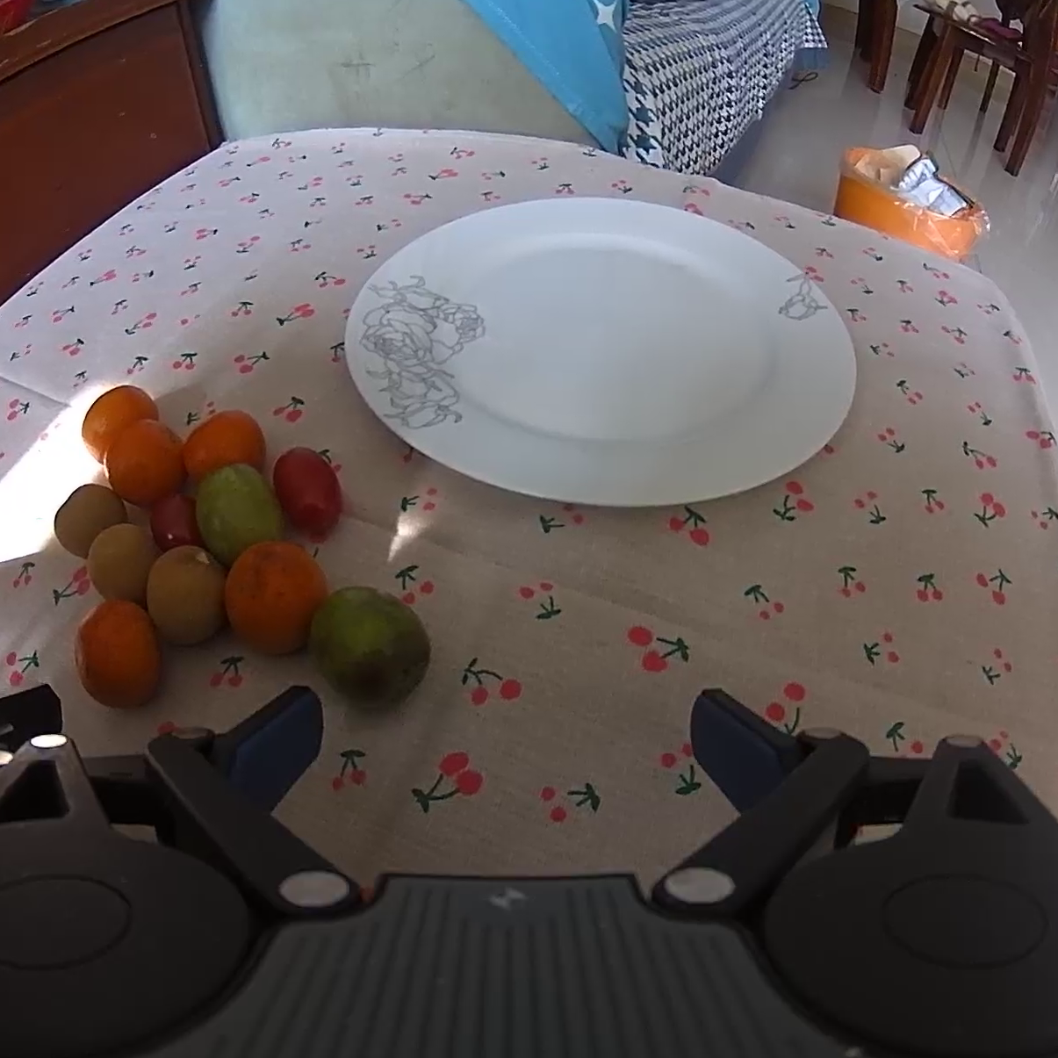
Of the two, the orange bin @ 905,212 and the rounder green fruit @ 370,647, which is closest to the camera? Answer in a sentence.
The rounder green fruit sits closer.
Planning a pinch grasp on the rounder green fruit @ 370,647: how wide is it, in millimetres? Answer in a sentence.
I'd say 33 millimetres.
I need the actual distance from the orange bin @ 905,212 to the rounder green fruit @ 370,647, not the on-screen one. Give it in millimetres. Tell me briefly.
About 723 millimetres, straight-line.
